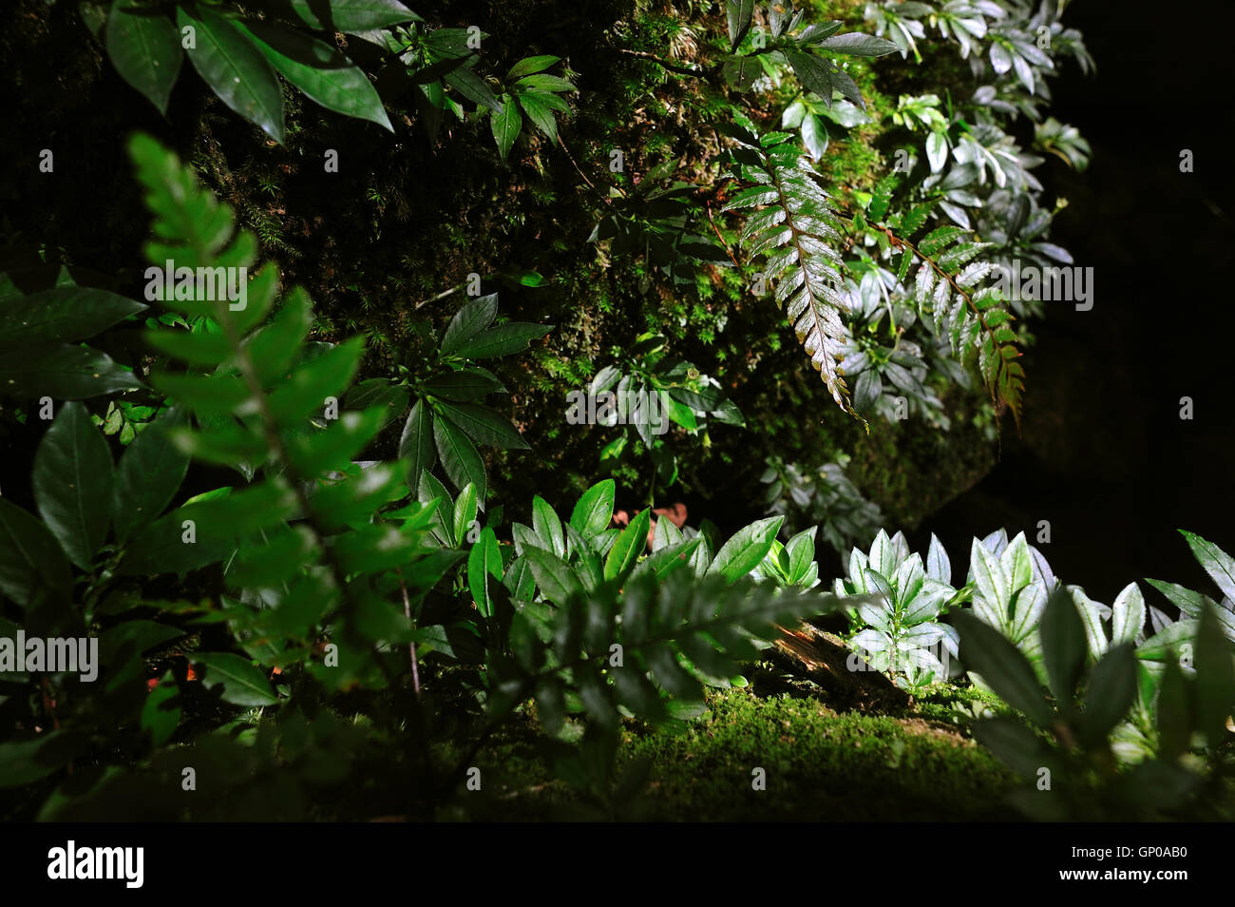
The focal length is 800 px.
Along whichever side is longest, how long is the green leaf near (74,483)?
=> 10.0 cm
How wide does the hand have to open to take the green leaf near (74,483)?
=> 4.6 cm
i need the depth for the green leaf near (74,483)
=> 48.0 cm
